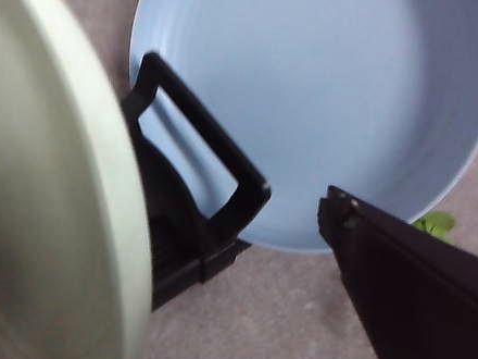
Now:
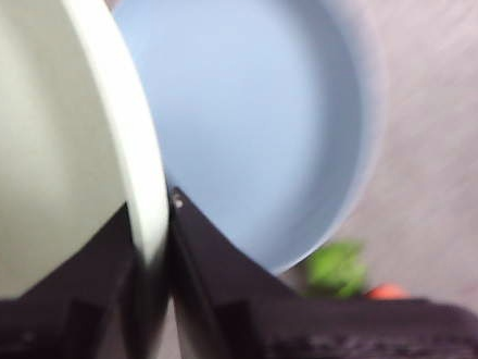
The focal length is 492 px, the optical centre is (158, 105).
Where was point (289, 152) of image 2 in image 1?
[385, 102]
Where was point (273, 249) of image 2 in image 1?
hidden
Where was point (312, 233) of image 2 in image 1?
[414, 198]
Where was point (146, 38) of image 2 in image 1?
out of view
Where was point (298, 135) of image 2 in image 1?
[398, 81]
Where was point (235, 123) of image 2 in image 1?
[315, 67]
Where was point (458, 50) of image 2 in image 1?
out of view
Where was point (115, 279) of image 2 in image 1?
on the gripper
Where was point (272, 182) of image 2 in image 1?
[360, 137]
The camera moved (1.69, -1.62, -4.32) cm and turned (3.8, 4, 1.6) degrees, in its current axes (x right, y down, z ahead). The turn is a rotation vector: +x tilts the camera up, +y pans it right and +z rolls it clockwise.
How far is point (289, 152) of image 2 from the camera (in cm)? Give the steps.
Match in image 1: (385, 102)
Lens distortion: small
Corrected for the turn = (385, 102) rotated by (-3.8, -4, -1.6) degrees = (345, 129)
Disparity in x = 345 - 289 = 56 px
Pixels from centre = 345 - 158 = 187 px
Depth = (focal length × move right - pixels from centre × move ahead) / disparity = (492 × 1.69 - 187 × (-4.32)) / 56 = (831.48 - (-807.84)) / 56 = 1639.32 / 56 = 29.3 cm
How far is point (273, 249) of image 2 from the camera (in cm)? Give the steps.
Match in image 1: hidden, so can't triangulate
Depth by eye ≈ 29.1 cm
